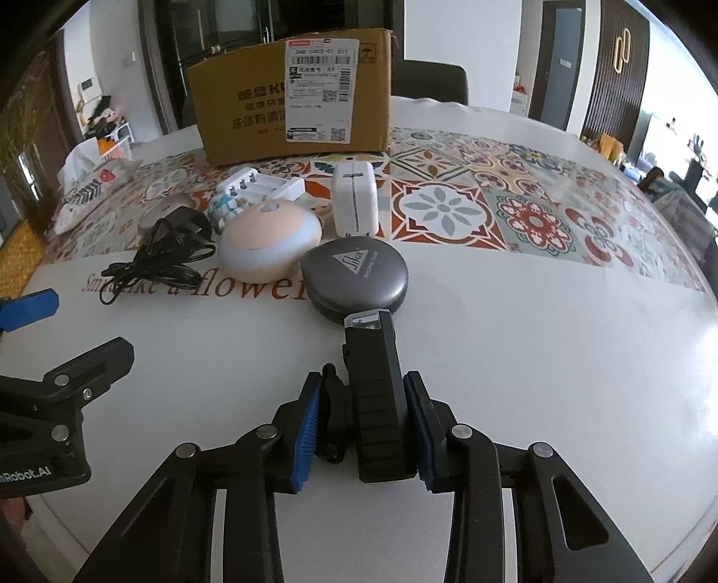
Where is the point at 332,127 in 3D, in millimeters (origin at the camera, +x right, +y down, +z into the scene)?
(-33, -200, 256)

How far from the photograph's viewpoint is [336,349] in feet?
0.466

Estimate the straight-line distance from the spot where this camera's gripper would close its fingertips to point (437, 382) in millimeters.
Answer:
36

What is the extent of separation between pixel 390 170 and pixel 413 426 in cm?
25.1

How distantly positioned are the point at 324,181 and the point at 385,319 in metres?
0.190

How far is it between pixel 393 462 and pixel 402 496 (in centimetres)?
3.2

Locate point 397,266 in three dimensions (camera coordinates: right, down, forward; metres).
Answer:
(0.018, -0.022, 0.140)

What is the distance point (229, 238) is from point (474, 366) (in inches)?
6.41

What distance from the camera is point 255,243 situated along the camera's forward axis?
0.151 m

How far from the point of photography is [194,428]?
0.376 feet

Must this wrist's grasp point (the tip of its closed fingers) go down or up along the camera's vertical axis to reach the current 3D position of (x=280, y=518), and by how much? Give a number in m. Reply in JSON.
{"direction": "down", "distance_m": 0.055}

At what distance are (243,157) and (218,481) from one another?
1.110ft

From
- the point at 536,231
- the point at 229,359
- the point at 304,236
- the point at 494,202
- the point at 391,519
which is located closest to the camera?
the point at 391,519

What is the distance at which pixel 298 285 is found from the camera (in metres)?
0.168

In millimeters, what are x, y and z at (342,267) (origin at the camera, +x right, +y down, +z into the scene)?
(-10, -21, 138)

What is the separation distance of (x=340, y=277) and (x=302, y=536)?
124 mm

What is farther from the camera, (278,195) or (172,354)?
(278,195)

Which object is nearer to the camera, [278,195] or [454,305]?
[454,305]

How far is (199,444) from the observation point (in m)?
0.110

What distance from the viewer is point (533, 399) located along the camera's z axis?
11.9 cm

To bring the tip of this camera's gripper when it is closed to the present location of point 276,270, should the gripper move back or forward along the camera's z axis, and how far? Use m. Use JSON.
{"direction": "forward", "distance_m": 0.026}

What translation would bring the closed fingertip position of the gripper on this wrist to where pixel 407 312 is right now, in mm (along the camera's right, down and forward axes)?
(24, -34, 25)

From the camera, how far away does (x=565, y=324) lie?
14.5cm

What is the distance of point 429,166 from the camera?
0.268 metres

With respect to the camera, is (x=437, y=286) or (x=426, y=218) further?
(x=426, y=218)

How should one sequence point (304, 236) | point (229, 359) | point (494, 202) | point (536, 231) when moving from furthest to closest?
point (494, 202), point (536, 231), point (304, 236), point (229, 359)

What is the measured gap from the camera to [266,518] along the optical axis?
0.046m
